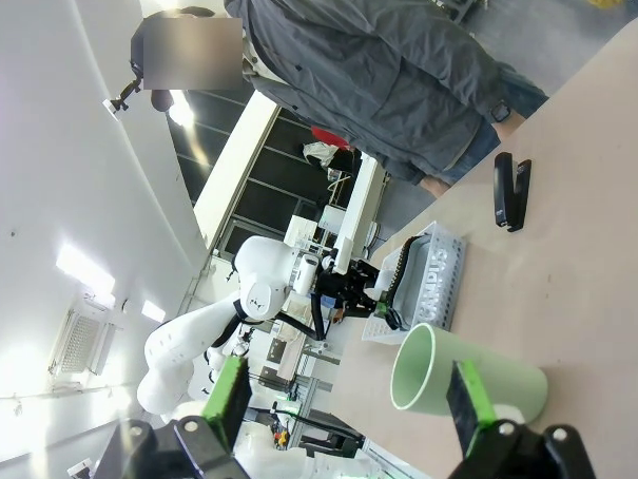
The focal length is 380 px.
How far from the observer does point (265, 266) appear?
807mm

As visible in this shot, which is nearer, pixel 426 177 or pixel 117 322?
pixel 426 177

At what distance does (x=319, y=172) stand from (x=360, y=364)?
5.718m

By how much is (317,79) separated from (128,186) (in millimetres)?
2578

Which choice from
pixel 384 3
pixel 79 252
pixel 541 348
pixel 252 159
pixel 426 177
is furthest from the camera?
pixel 252 159

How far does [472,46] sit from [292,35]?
37.1 cm

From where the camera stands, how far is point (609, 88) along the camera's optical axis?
0.366m

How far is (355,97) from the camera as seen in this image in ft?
2.661

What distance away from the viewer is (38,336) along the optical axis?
2073 millimetres

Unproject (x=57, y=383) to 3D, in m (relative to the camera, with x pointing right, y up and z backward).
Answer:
(-2.050, -1.104, -2.350)

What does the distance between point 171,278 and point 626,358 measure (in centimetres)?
484.9

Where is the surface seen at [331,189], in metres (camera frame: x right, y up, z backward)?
(0.210, 0.837, -6.367)

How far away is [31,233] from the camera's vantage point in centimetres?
183.3

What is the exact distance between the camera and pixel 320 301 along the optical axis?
31.21 inches

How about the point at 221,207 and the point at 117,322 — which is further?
the point at 221,207

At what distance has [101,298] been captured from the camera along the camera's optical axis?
2.865 meters

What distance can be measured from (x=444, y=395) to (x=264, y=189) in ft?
20.114

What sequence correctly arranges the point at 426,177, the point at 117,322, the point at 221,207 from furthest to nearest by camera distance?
the point at 221,207
the point at 117,322
the point at 426,177

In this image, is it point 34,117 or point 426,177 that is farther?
point 34,117

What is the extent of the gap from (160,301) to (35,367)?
92.27 inches

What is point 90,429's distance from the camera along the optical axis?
2.931 metres

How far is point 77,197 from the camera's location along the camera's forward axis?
87.37 inches

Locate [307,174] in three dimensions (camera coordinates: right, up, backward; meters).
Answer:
(-0.200, 1.112, -6.512)
